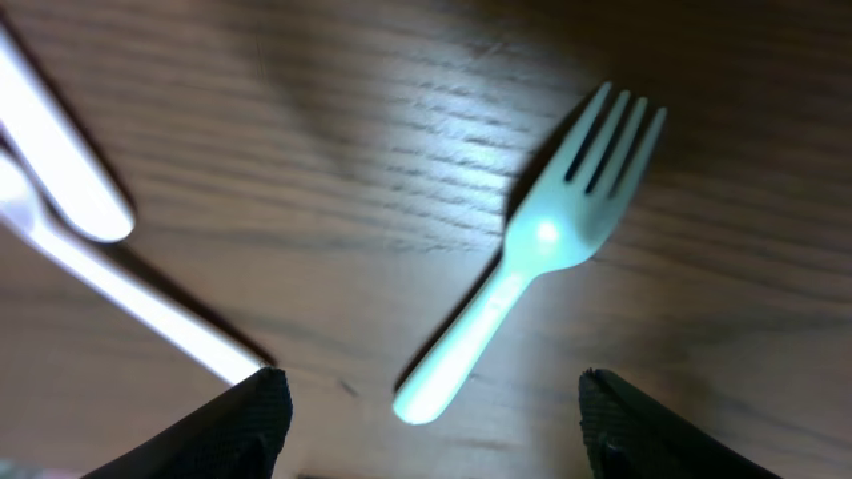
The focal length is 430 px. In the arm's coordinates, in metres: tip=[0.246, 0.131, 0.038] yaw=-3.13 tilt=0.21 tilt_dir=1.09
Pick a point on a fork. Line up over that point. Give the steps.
Fork: pixel (561, 226)
Going straight down, the gripper lands at: (443, 247)
Offset right in the picture ≈ 0.031 m
Offset up in the picture ≈ 0.022 m
Picture right, in the arm's axes = (cos(yaw), sin(yaw)) = (cos(-3.13), sin(-3.13)) = (-1.000, -0.012)
Picture up, in the arm's axes = (-sin(yaw), cos(yaw)) = (0.012, -1.000)
Move = offset right · picture right + offset up · picture up = 0.031 · (-1.000, -0.012) + 0.022 · (0.012, -1.000) = (-0.031, -0.022) m
Target = tip + move = (0.246, 0.131) + (-0.031, -0.022) = (0.215, 0.109) m
Distance to move = √((-0.031)² + (-0.022)²) = 0.038 m
Lined up already (within 0.02 m)? 0.038 ≥ 0.02, so no
